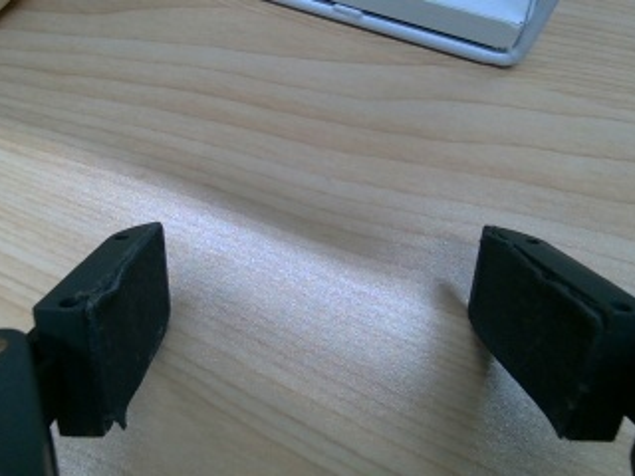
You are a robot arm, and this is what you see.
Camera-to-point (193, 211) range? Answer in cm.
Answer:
It's about 11.5 centimeters away.
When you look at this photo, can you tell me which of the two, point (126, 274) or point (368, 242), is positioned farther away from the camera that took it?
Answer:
I think point (368, 242).
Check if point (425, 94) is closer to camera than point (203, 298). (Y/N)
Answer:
N.
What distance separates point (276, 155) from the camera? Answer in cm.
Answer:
Around 12.6 centimeters.
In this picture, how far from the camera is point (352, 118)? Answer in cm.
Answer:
It's roughly 13.5 centimeters from the lens.
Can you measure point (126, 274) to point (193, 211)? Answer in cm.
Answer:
It's about 5.2 centimeters.
